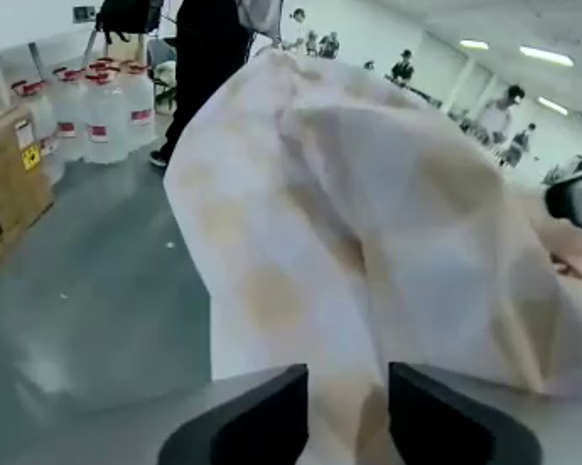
[request] Guess how far the surface at (117, 331) is from the lens.
[reply] 0.85 m
[request] Guess how far the surface at (125, 231) is from the lens.
[reply] 1.19 m
[request] Guess how far the surface at (139, 112) is from the lens.
[reply] 1.52 m
[request] Guess how far the surface at (152, 41) is from the lens.
[reply] 2.29 m
[request] how far away is the surface at (139, 112) from the surface at (125, 231)
[reply] 0.85 m
